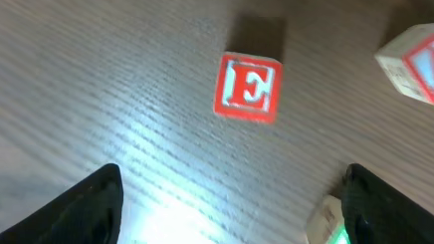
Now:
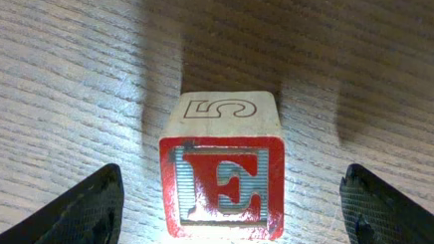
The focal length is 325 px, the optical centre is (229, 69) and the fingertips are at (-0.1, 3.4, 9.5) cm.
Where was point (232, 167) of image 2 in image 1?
[254, 76]
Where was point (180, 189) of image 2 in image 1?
[226, 85]
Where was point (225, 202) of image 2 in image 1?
[247, 96]
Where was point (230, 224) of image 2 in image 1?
[247, 110]
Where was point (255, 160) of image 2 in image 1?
[266, 74]
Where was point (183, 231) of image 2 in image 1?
[222, 110]
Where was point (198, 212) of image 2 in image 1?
[233, 100]
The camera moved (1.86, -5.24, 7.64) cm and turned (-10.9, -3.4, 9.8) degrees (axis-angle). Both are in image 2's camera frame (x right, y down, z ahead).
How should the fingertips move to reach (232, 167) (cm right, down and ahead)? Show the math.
Same point in image 1: (254, 76)
Lens distortion: small
Corrected for the turn = (254, 76) rotated by (10.9, 3.4, -9.8) degrees = (269, 8)
Shift in y = 8 - 167 = -159 px
Pixels from centre = 8 - 69 = -61 px
Depth = (focal length * move down - pixels from centre * move ahead) / shift = (325 * (-5.24) - (-61) * 7.64) / (-159) = (-1703 - (-466.04)) / (-159) = -1236.96 / (-159) = 7.8 cm
Right of the camera = (x - centre x) * depth / focal length = (232 - 229) * 7.8 / 325 = 0.1 cm
Down from the camera = (y - centre y) * depth / focal length = (167 - 69) * 7.8 / 325 = 2.4 cm
From the fingertips = (right, down, depth) - fingertips = (0.1, 2.4, 7.8) - (-0.1, 3.4, 9.5) = (0.2, -1.0, -1.7) cm
If I closed now, would that point be between the fingertips? maybe
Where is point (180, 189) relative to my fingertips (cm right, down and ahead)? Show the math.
Same point in image 1: (226, 85)
Lens distortion: small
Corrected for the turn = (226, 85) rotated by (10.9, 3.4, -9.8) degrees = (243, 22)
Shift in y = 22 - 189 = -167 px
Pixels from centre = 22 - 69 = -47 px
Depth = (focal length * move down - pixels from centre * move ahead) / shift = (325 * (-5.24) - (-47) * 7.64) / (-167) = (-1703 - (-359.08)) / (-167) = -1343.92 / (-167) = 8.0 cm
Right of the camera = (x - centre x) * depth / focal length = (180 - 229) * 8.0 / 325 = -1.2 cm
Down from the camera = (y - centre y) * depth / focal length = (189 - 69) * 8.0 / 325 = 3.0 cm
From the fingertips = (right, down, depth) - fingertips = (-1.2, 3.0, 8.0) - (-0.1, 3.4, 9.5) = (-1.1, -0.4, -1.5) cm
If I closed now, would that point be between the fingertips? yes
